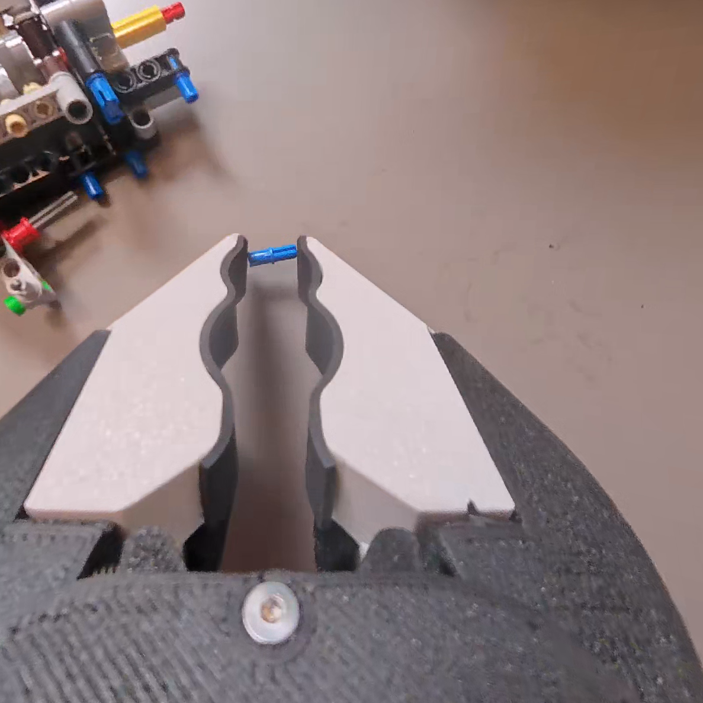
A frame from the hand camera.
Question: I'd like the distance from the camera to the spot at [477, 230].
Answer: 178 millimetres

Question: what is distance of the spot at [226, 285] to the camera
Answer: 105 millimetres

Question: Depth of the spot at [657, 609] from the viewer?
Answer: 66 millimetres

Question: From where this photo was taken, how far away is the spot at [173, 470]?
Answer: 68 millimetres

Question: What's the range from the camera to the spot at [431, 432]?
Answer: 81 millimetres

Question: camera to the spot at [278, 309] distance pls
Answer: 160 millimetres

Question: Can you tell how far the spot at [388, 45] is from the camera?
Answer: 168 millimetres

